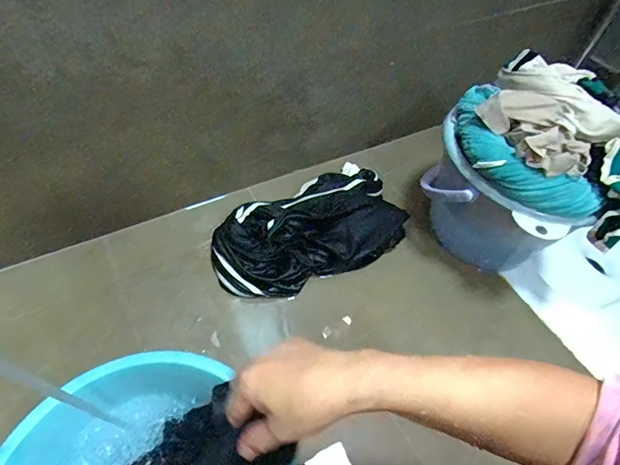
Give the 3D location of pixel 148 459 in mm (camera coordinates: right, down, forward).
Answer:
(-211, 298, 534)

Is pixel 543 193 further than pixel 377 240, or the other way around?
pixel 377 240

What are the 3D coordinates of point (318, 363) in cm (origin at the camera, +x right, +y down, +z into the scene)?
(0.6, 10.0, 31.2)

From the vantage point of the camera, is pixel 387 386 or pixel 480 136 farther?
pixel 480 136

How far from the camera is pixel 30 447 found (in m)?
0.482

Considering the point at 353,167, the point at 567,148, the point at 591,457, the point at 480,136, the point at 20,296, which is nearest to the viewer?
the point at 591,457

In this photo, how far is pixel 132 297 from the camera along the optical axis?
0.730 meters

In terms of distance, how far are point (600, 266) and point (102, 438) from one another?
1073 mm

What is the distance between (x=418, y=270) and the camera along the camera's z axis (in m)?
0.770

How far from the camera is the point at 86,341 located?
68.0 centimetres

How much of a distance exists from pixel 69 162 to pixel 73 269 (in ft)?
0.658

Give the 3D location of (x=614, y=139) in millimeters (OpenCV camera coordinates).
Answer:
(406, -124, 543)

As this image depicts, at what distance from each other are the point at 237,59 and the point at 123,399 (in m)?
0.586

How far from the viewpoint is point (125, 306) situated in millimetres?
720

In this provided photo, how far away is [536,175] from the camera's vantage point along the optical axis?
0.562 m

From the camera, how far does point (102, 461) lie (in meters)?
0.525

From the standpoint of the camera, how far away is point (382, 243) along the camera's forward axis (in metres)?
0.785

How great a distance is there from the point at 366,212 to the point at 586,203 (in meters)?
0.356

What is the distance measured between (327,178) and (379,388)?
583 millimetres

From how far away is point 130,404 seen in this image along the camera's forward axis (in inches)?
21.90

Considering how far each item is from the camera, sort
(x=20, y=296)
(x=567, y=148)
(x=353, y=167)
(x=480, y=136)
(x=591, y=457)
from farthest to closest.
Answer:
(x=353, y=167), (x=20, y=296), (x=480, y=136), (x=567, y=148), (x=591, y=457)

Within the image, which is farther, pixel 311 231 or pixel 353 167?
pixel 353 167

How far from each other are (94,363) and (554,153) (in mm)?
754
